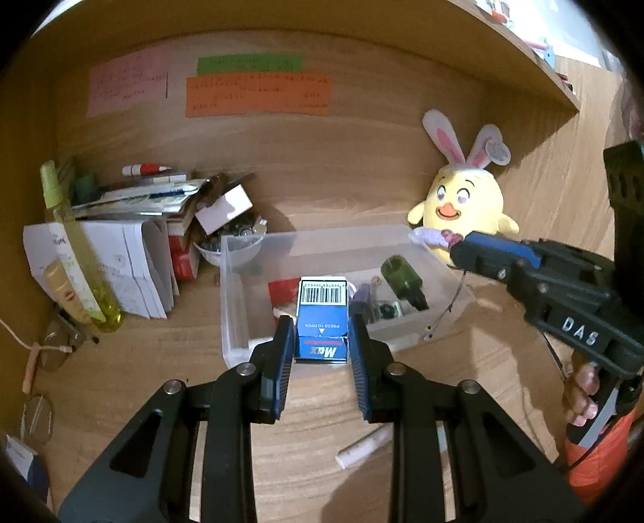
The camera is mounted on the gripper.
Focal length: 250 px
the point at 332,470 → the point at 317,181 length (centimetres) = 38.2
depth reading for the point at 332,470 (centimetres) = 15.3
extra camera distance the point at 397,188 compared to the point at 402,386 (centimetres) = 36.0
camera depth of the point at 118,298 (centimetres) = 23.3
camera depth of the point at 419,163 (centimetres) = 40.7
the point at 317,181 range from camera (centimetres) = 38.4
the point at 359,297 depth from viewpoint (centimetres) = 29.0
